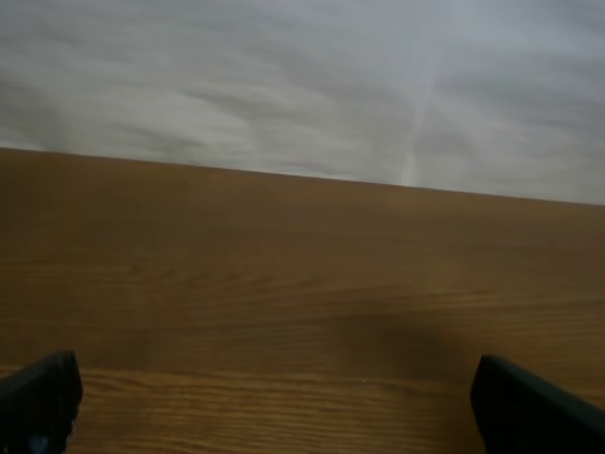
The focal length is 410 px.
Point (71, 389) is how far from the camera, in centimetres? Answer in JSON.
Answer:
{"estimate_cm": 9.3}
How far from the camera would you say point (67, 71) is, in centimetres? Answer in JSON.
Answer:
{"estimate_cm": 52.8}
I want the one farther from the camera, point (402, 420) or point (581, 207). Answer in JSON.
Answer:
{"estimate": "point (581, 207)"}
Find the depth of point (11, 278). Answer in centimetres. Answer in JSON.
Answer:
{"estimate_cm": 35.0}
